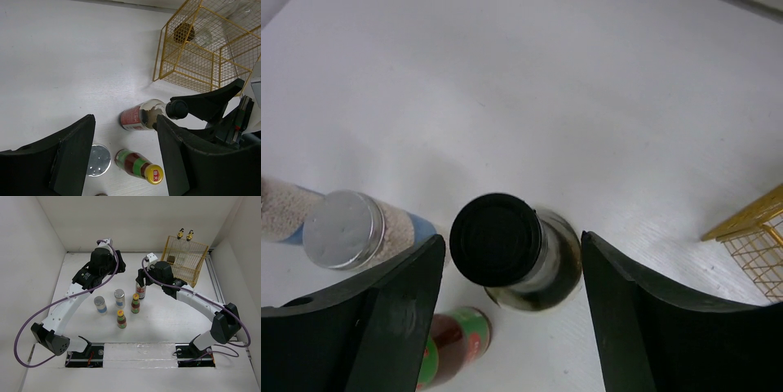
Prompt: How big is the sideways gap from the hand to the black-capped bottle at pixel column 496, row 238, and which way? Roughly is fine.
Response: 3 millimetres left to line up with the black-capped bottle at pixel column 496, row 238.

